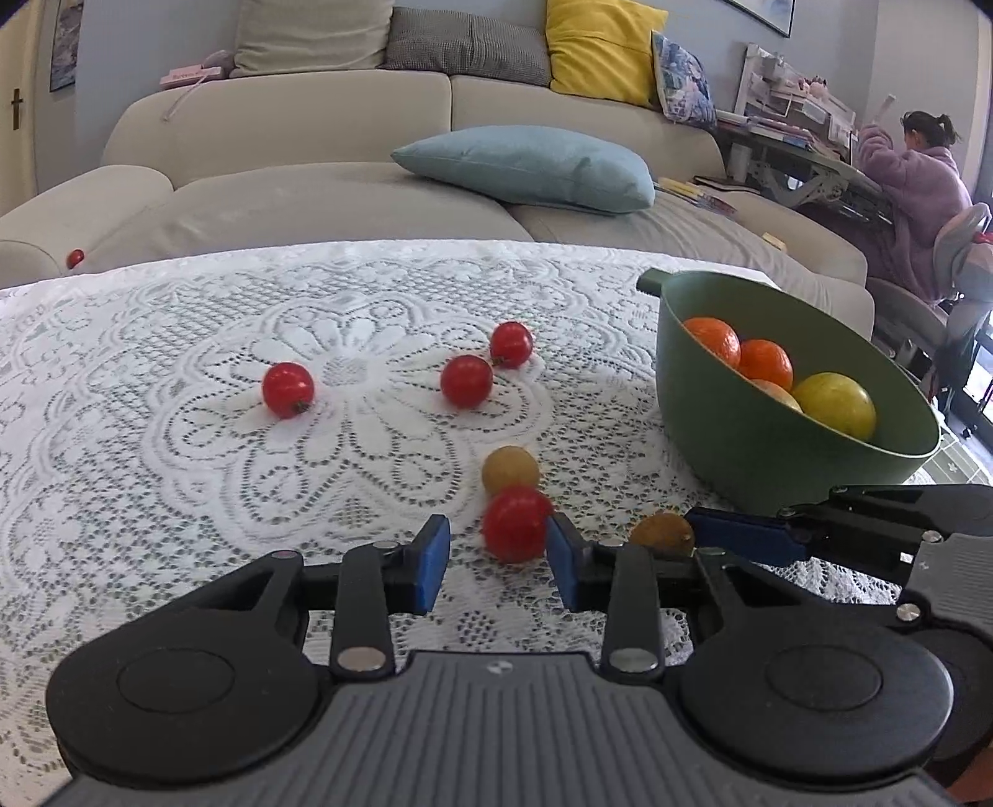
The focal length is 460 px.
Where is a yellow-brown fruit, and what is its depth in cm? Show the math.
Pixel: (511, 469)
Endpoints: (481, 476), (537, 462)
Span in the image = √((537 − 481)² + (476 − 462)²) = 58 px
Physical span ≈ 2.6 cm
Distance = focal length × physical span ÷ span in the image = 460 × 2.6 ÷ 58 = 20.6 cm
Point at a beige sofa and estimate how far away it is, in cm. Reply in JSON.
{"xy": [311, 125], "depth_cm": 93.8}
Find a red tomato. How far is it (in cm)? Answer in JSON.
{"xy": [517, 523], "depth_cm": 17.8}
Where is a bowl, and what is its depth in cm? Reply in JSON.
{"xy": [745, 460], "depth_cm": 19.2}
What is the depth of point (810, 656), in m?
0.049
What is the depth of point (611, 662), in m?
0.059
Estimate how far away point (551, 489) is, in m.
0.225
